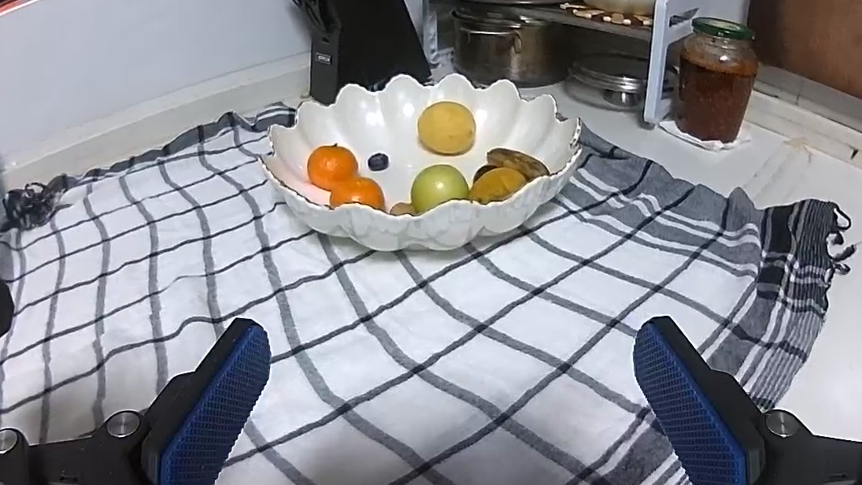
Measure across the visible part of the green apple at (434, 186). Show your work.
True span ≈ 4.5 cm
Edges: (411, 194), (464, 177)
Span in pixels = √((464 − 411)² + (194 − 177)²) = 56 px
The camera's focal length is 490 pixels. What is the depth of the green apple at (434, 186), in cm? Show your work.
Depth = focal length × true span / span in pixels = 490 × 4.5 / 56 = 39.4 cm
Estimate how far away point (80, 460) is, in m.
0.053
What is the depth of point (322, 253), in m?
0.385
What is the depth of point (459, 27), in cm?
72.6
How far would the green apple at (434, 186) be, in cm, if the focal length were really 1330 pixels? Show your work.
Depth = focal length × true span / span in pixels = 1330 × 4.5 / 56 = 106.9 cm
